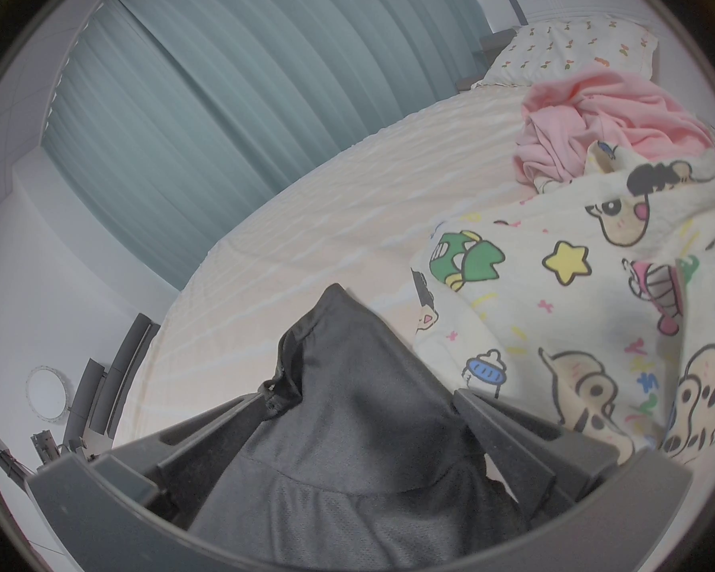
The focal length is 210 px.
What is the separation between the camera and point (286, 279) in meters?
0.29

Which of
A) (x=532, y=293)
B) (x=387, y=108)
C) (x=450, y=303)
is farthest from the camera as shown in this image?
(x=387, y=108)

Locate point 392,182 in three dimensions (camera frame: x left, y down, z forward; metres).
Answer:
(-0.058, -0.169, 0.317)

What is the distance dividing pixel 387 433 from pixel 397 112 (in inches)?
54.07

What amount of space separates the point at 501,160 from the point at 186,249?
2.25m

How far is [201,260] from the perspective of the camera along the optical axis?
1.68 meters

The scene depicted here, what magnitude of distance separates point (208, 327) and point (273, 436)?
0.32 metres

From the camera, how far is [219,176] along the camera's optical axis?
3.778ft

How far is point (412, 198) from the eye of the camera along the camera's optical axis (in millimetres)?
253

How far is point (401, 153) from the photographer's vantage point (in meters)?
0.40

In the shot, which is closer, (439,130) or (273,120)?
(439,130)

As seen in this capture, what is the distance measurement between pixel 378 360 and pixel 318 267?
0.16m

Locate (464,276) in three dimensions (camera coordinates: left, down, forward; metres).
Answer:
(-0.052, -0.005, 0.095)

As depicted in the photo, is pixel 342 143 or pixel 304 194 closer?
pixel 304 194

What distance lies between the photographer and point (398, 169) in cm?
34.4

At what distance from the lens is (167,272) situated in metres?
1.75

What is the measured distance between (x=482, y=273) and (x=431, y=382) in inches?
2.49

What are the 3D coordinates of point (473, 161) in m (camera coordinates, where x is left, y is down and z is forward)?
(-0.160, -0.172, 0.240)

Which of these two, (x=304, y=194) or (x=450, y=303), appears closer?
(x=450, y=303)

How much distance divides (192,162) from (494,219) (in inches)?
68.63

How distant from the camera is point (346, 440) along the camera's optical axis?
10.9 cm

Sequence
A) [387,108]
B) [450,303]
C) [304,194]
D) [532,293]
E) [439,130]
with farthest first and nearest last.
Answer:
1. [387,108]
2. [304,194]
3. [439,130]
4. [450,303]
5. [532,293]

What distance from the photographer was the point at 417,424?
0.312 feet
